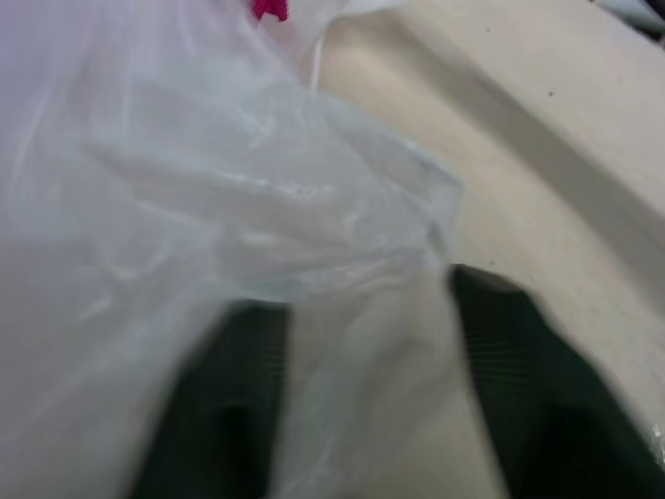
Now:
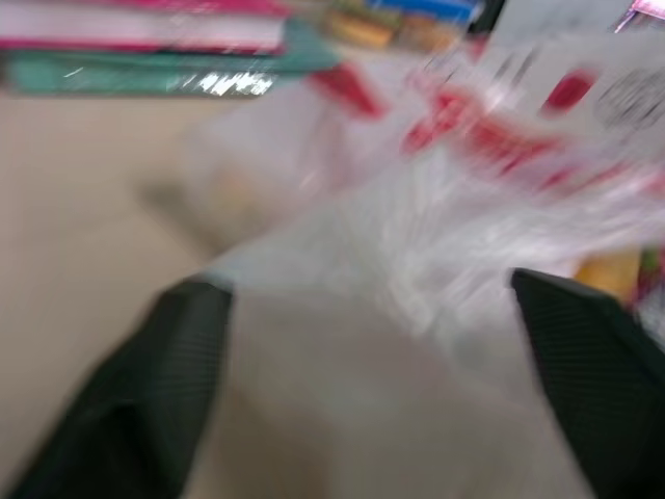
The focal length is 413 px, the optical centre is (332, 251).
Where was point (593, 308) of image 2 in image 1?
on the gripper
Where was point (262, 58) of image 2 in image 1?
out of view
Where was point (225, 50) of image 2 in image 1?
out of view
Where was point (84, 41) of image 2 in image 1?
out of view
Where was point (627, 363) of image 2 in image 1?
on the gripper
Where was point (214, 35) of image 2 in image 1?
out of view
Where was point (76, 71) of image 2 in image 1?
out of view
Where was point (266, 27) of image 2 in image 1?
out of view
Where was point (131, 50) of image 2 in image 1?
out of view
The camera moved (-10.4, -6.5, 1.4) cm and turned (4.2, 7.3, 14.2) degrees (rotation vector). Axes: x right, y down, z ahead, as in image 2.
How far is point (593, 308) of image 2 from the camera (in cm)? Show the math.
Match in image 1: it moves with the camera, so can't triangulate
Estimated depth ≈ 7.2 cm
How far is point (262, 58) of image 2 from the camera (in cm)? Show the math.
Match in image 1: out of view, so can't triangulate
Estimated depth ≈ 34.8 cm
